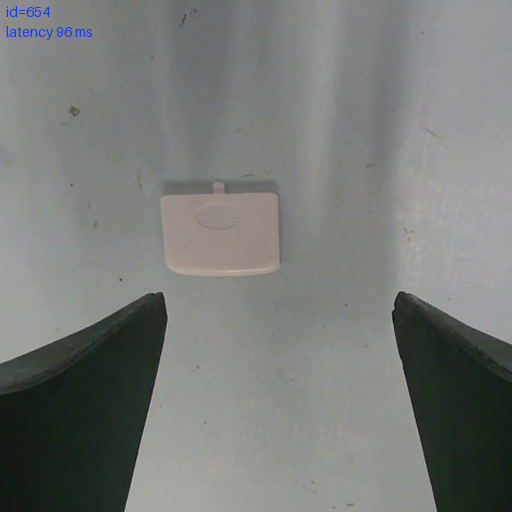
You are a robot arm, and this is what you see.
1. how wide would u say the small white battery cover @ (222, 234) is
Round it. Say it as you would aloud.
five centimetres
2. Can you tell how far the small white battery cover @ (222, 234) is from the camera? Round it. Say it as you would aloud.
eighteen centimetres
